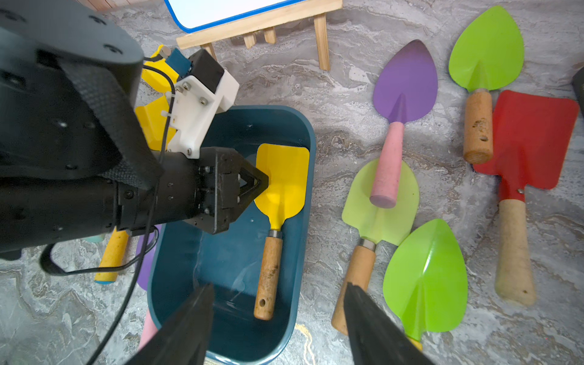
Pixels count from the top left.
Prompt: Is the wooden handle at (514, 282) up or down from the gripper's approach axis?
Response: down

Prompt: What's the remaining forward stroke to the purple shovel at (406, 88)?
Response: 0.229 m

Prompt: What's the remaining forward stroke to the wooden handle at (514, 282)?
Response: 0.053 m

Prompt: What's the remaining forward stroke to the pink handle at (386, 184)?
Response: 0.128 m

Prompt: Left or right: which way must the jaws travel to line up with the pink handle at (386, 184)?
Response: right

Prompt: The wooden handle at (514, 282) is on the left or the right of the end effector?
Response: right

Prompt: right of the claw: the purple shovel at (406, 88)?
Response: yes

